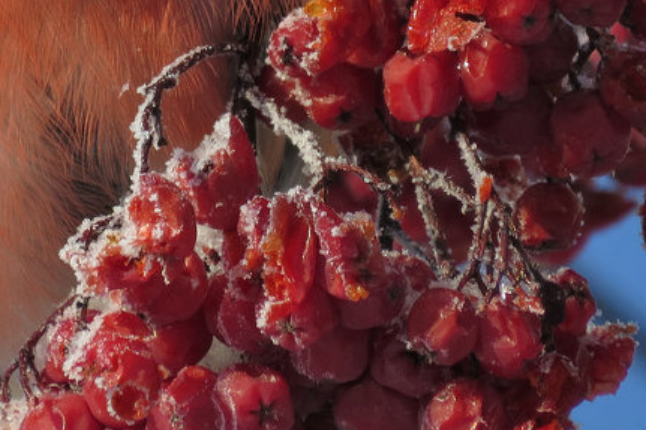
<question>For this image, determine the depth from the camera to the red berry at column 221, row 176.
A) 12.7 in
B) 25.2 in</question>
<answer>A) 12.7 in</answer>
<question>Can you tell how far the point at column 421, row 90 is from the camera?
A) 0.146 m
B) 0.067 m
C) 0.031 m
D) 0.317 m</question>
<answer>D) 0.317 m</answer>
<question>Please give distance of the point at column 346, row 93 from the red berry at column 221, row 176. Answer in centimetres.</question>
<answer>1.9 cm.</answer>
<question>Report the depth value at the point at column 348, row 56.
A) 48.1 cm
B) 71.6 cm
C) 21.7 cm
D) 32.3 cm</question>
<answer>D) 32.3 cm</answer>
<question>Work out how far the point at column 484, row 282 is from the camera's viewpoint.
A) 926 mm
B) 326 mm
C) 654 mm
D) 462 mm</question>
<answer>B) 326 mm</answer>
